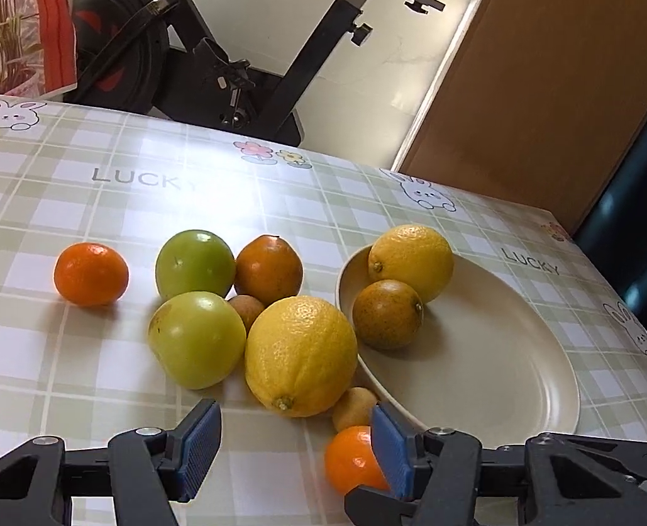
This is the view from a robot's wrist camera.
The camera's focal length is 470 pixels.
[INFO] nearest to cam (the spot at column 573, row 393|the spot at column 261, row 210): The spot at column 573, row 393.
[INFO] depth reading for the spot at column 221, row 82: 86.5 centimetres.
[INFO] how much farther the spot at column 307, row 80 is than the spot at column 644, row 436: 68.7 centimetres.
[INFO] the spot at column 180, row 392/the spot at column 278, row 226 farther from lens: The spot at column 278, row 226.
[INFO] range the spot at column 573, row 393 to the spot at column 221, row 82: 81.6 centimetres.
